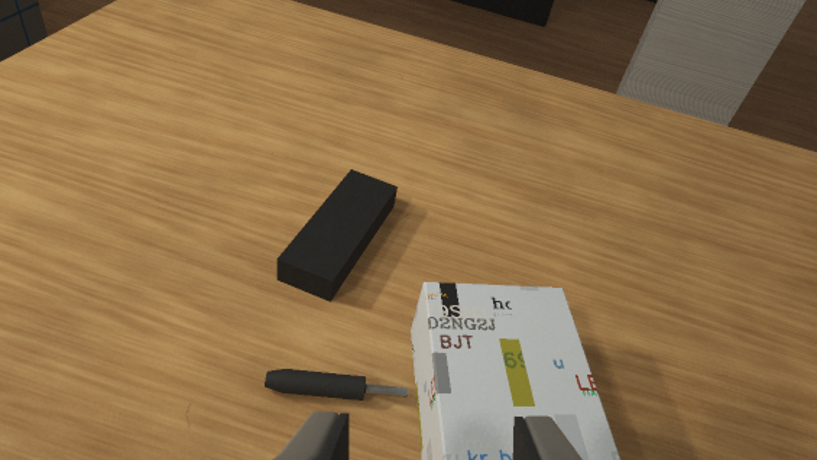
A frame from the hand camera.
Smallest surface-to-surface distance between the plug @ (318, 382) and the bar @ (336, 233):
4.2 centimeters
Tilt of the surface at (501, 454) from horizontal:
0 degrees
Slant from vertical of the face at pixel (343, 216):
90 degrees
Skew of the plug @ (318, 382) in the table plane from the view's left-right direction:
2 degrees
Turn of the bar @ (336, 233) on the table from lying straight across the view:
68 degrees
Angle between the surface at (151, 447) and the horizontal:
0 degrees
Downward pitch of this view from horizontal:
43 degrees
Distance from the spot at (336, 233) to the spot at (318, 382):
8.0 centimeters
